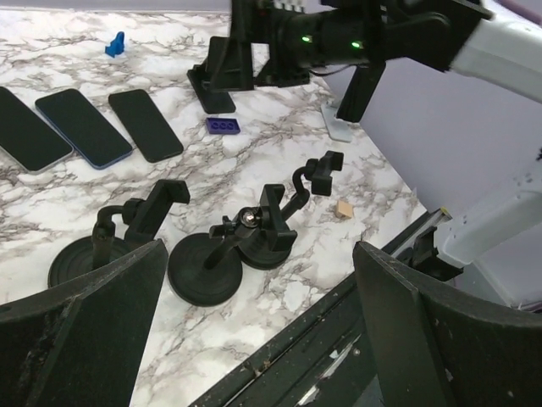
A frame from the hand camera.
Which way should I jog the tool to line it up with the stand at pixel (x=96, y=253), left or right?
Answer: left
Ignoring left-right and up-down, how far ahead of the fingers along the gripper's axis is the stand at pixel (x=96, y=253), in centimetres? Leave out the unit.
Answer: 10.9
